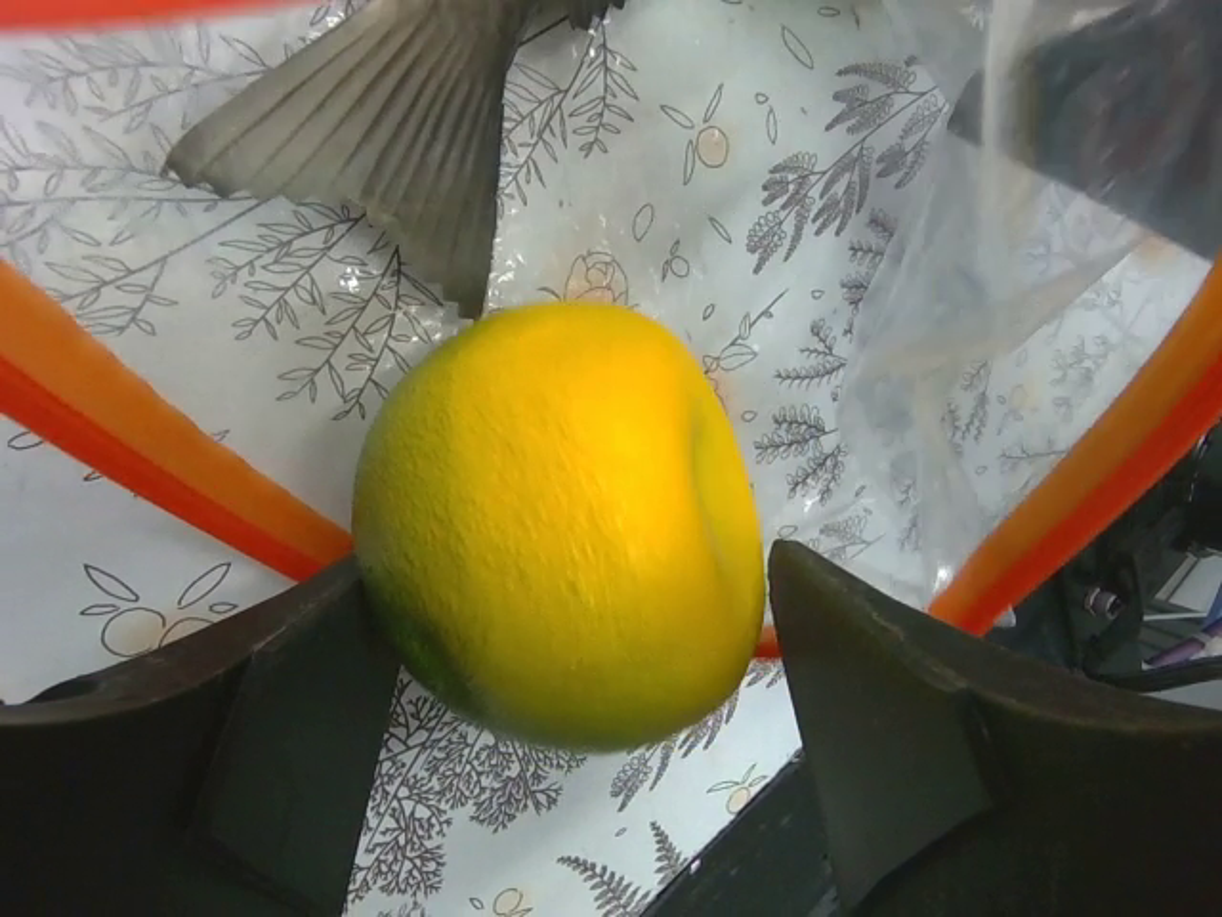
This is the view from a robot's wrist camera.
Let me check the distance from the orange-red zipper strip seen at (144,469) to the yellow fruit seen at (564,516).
It's about 7.2 cm.
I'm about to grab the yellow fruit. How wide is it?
The yellow fruit: about 6.9 cm.
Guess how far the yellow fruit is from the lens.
The camera is 10.4 cm from the yellow fruit.
